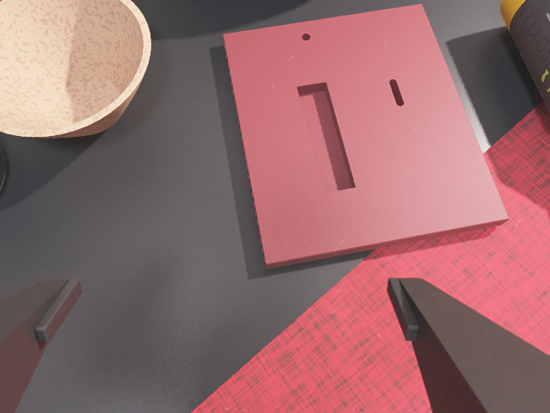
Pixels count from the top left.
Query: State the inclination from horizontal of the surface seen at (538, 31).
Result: 76 deg
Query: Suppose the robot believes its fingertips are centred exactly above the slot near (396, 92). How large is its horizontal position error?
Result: 15.3 centimeters
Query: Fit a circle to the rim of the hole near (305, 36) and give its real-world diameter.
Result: 0.5 centimeters
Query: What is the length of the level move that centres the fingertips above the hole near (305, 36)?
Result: 17.3 centimeters
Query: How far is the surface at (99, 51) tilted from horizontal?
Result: 57 deg
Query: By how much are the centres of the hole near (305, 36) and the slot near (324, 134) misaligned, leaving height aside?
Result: 6.8 centimeters
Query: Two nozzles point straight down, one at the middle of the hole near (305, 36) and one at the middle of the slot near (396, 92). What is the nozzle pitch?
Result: 6.5 centimeters
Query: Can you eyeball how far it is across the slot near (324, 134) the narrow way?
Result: 1.7 centimeters
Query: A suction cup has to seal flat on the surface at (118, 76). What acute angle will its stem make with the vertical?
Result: 57 deg
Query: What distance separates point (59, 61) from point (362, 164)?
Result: 18.3 centimeters
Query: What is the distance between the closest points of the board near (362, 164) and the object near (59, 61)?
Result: 4.9 centimeters
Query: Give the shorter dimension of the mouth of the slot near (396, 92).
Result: 0.4 centimeters
